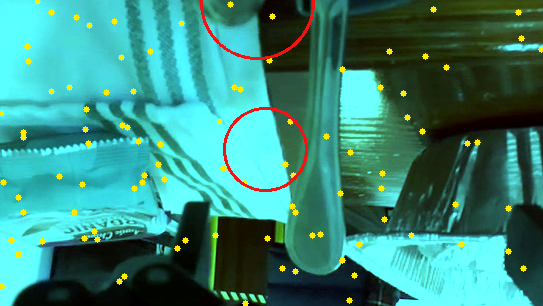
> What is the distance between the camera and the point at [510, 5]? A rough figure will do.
Approximately 216 millimetres.
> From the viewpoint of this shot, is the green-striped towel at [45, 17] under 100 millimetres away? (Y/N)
N.
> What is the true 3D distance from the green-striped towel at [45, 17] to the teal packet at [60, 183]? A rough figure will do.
Approximately 75 millimetres.
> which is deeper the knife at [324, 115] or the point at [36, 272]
The point at [36, 272].
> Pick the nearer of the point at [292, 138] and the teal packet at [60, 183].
The teal packet at [60, 183].
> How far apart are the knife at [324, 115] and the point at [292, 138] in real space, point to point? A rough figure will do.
Approximately 141 millimetres.
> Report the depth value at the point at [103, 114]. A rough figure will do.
Approximately 252 millimetres.
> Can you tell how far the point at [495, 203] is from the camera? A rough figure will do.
Approximately 237 millimetres.
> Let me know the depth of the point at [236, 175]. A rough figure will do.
Approximately 342 millimetres.
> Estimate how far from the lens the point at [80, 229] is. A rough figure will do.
Approximately 326 millimetres.
